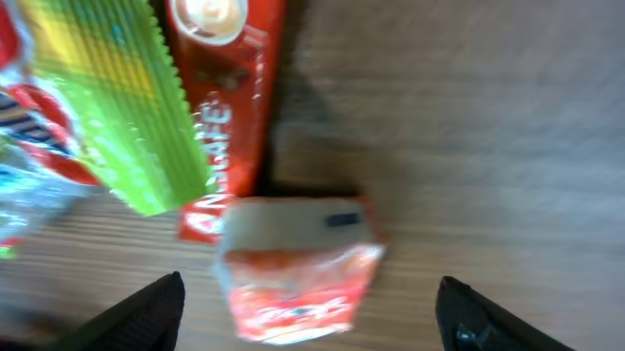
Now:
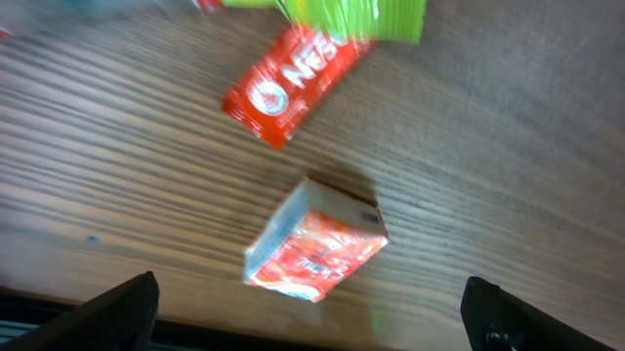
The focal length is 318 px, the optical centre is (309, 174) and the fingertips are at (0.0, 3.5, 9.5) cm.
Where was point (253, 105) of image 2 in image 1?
[200, 231]
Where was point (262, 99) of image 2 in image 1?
[202, 225]
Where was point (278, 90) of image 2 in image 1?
[207, 216]
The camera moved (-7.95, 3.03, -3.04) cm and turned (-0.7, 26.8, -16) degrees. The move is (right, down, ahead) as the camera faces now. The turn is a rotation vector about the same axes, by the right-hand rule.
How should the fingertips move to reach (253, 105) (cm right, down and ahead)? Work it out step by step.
Match in image 1: (200, 231)
Lens distortion: small
With the camera's turn undone = (200, 231) rotated by (0.7, -26.8, 16) degrees = (-32, 177)
Shift in x = -32 - 253 = -285 px
Pixels from centre = -32 - 309 = -341 px
Depth = (focal length * move right - pixels from centre * move ahead) / shift = (318 * (-7.95) - (-341) * (-3.04)) / (-285) = (-2528.1 - 1036.64) / (-285) = -3564.74 / (-285) = 12.5 cm
Right of the camera = (x - centre x) * depth / focal length = (253 - 309) * 12.5 / 318 = -2.2 cm
Down from the camera = (y - centre y) * depth / focal length = (105 - 174) * 12.5 / 318 = -2.7 cm
Offset = (right, down, depth) - fingertips = (-2.2, -2.7, 12.5) - (0.0, 3.5, 9.5) = (-2.2, -6.2, 3.0) cm
Between the fingers? no
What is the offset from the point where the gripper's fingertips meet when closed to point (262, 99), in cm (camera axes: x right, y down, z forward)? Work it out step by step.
Match in image 1: (202, 225)
Lens distortion: small
With the camera's turn undone = (202, 225) rotated by (0.7, -26.8, 16) degrees = (-26, 170)
Shift in x = -26 - 262 = -288 px
Pixels from centre = -26 - 309 = -335 px
Depth = (focal length * move right - pixels from centre * move ahead) / shift = (318 * (-7.95) - (-335) * (-3.04)) / (-288) = (-2528.1 - 1018.4) / (-288) = -3546.5 / (-288) = 12.3 cm
Right of the camera = (x - centre x) * depth / focal length = (262 - 309) * 12.3 / 318 = -1.8 cm
Down from the camera = (y - centre y) * depth / focal length = (99 - 174) * 12.3 / 318 = -2.9 cm
Offset = (right, down, depth) - fingertips = (-1.8, -2.9, 12.3) - (0.0, 3.5, 9.5) = (-1.8, -6.4, 2.8) cm
Between the fingers? no
